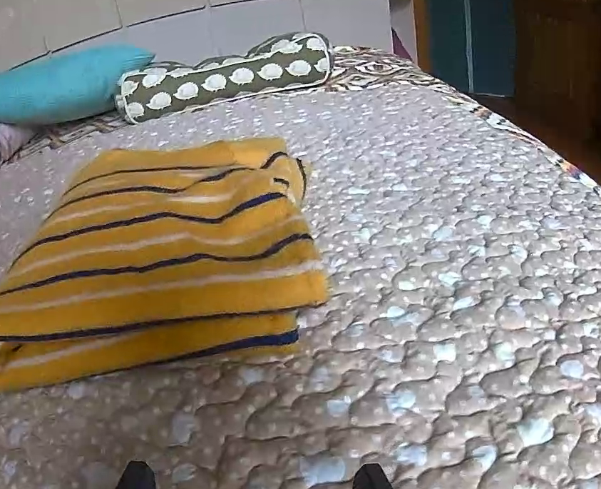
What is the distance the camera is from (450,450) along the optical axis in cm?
16.2

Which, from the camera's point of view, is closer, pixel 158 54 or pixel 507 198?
pixel 507 198

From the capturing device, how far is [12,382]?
20.5cm

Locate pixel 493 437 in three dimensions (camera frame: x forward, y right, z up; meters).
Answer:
(0.165, 0.087, -0.078)

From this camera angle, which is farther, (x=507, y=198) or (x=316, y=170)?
(x=316, y=170)

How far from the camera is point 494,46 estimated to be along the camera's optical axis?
9.628 feet

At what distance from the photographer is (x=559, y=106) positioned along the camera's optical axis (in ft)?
8.068

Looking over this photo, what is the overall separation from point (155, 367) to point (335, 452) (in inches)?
4.26

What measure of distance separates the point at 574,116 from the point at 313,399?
2889 mm

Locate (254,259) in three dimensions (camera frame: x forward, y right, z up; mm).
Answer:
(222, -23, -8)

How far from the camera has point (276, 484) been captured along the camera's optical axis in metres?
0.156

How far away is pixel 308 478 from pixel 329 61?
82.9cm

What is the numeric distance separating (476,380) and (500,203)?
20.3cm

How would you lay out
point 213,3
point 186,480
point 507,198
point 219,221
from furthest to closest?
point 213,3, point 507,198, point 219,221, point 186,480

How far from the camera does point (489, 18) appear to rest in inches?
111.08

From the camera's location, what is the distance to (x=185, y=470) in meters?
0.163

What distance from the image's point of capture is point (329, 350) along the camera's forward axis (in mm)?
220

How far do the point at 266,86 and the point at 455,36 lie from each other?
273.4 centimetres

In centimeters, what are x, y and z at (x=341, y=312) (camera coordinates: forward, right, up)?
(24.4, 2.3, -3.8)

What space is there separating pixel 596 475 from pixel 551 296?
4.88 inches

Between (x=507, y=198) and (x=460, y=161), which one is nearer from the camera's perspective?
(x=507, y=198)

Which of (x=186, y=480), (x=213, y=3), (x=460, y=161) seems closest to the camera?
(x=186, y=480)

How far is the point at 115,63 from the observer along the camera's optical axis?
79.6 centimetres
